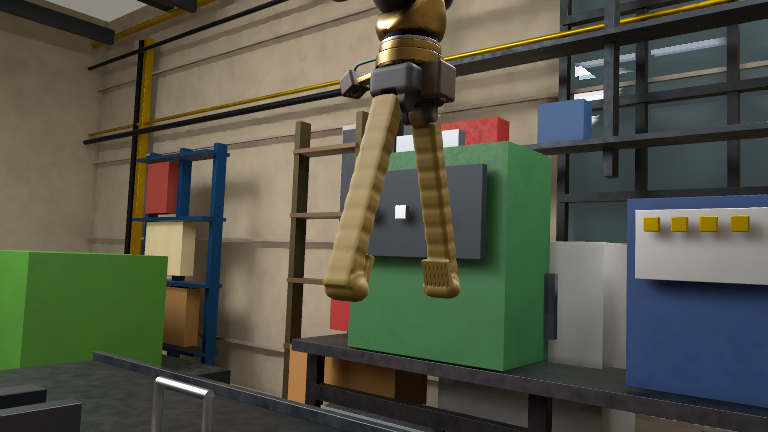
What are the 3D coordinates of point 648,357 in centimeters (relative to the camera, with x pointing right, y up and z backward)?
(96.6, -51.7, -216.3)

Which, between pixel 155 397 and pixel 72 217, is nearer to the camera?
pixel 155 397

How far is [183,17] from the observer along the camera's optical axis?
6314 mm

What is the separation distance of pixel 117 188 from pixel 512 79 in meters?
5.019

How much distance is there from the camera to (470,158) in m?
2.583

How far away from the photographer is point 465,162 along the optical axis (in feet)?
8.521

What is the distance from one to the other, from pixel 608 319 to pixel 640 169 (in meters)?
0.937

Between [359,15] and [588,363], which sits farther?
[359,15]

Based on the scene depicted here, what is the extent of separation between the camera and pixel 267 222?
5202mm

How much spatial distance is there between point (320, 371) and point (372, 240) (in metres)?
0.892

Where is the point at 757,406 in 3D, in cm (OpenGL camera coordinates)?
(122.7, -62.6, -194.6)

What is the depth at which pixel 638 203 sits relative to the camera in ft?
7.312

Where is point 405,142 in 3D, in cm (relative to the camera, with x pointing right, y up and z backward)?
(10.3, 35.1, -282.5)

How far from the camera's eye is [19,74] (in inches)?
258.61

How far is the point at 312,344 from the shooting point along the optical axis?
3.083 metres

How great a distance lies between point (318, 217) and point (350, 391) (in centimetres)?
121.6

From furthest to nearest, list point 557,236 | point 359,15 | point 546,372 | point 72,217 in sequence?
point 72,217 → point 359,15 → point 557,236 → point 546,372

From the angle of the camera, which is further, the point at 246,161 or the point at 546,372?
the point at 246,161

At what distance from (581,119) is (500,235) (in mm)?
971

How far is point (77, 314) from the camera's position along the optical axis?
3.667 meters

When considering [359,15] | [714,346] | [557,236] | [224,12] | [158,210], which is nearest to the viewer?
[714,346]

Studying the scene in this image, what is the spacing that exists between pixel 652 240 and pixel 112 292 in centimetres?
324.7

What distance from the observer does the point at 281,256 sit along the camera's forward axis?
505.3 centimetres
